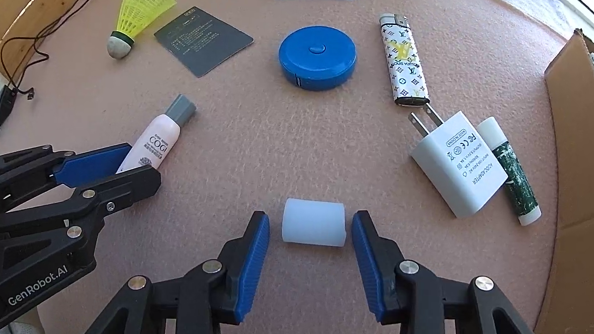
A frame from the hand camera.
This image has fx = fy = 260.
Which horizontal direction in the frame leads the white charger plug to the dark card?
=> Left.
Keeping the small white cylinder where it is, which way must the patterned lighter be moved to reach it, right or left?
=> Left.
Which horizontal direction should the green-and-white lip balm be moved so that it is in the centre of the image, not off to one side?
=> Left.
